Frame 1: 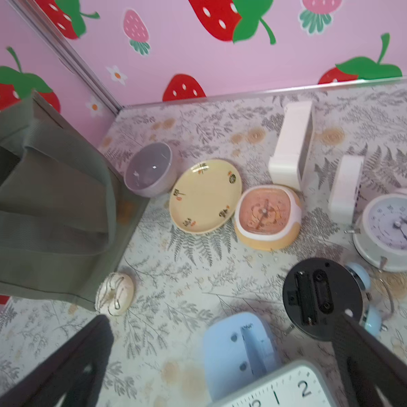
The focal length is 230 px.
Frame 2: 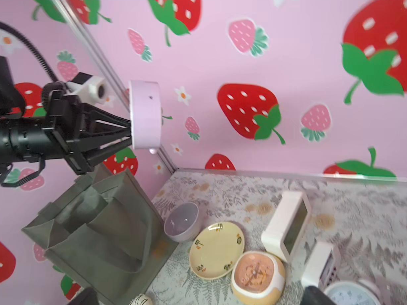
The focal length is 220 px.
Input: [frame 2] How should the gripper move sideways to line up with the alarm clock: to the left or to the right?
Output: right
